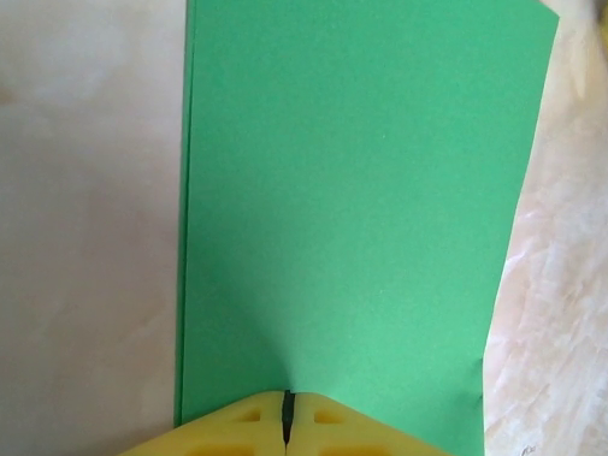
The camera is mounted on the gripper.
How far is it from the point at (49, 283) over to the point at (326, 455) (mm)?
I get 47 millimetres.
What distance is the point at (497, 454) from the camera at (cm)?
Approximately 15.5 centimetres.
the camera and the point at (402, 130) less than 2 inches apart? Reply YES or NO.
NO
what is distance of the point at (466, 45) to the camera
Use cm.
Approximately 8.9 centimetres.
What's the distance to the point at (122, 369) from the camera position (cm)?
Looks like 5.9 centimetres.
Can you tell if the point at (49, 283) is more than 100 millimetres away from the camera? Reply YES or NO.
NO
